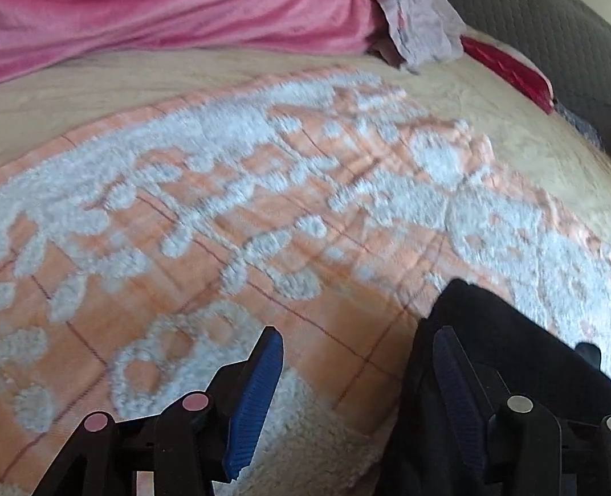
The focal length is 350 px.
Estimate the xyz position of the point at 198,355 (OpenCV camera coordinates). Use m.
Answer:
(-0.045, 0.044, 0.136)

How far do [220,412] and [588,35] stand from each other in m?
2.014

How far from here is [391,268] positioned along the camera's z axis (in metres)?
0.204

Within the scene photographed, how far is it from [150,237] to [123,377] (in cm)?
7.1

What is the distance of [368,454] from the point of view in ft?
0.421

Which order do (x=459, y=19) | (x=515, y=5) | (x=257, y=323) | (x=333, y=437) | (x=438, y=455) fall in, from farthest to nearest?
1. (x=515, y=5)
2. (x=459, y=19)
3. (x=257, y=323)
4. (x=333, y=437)
5. (x=438, y=455)

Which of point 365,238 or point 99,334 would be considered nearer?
point 99,334

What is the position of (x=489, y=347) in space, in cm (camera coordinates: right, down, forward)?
(8.1, 4.5, 13.7)

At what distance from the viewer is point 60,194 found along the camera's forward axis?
0.160 metres

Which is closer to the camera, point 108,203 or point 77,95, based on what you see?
point 108,203

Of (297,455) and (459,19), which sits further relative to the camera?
(459,19)

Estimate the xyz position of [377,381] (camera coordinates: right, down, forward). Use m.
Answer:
(0.032, 0.062, 0.153)

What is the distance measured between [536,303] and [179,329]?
0.252 meters

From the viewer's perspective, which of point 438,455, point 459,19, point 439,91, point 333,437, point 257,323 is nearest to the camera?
point 438,455

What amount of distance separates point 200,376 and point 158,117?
0.618ft

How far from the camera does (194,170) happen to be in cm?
20.4

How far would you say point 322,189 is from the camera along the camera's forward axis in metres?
0.237

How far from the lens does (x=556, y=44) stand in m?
1.168

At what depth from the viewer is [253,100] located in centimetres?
28.3

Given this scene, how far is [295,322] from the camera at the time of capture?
16.0cm

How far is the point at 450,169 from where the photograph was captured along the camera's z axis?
1.048ft

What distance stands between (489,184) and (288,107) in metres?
0.221

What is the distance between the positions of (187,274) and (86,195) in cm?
7.9
